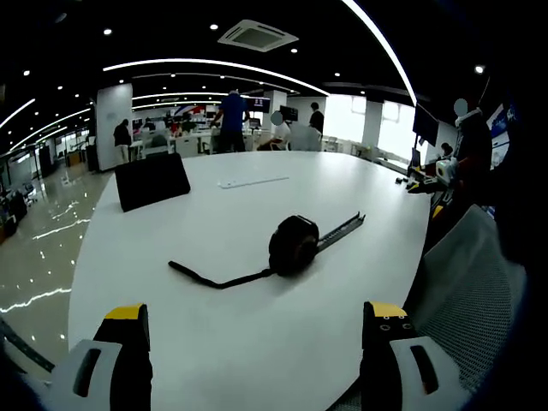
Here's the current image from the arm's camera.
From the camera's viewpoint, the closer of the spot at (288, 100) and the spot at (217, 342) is the spot at (217, 342).
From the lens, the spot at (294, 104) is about 6.4 m away.
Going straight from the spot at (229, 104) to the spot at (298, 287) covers 3.0 m.
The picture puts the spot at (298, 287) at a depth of 0.3 m.
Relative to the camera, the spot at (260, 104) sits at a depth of 3.6 m.
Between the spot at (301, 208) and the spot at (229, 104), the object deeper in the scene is the spot at (229, 104).
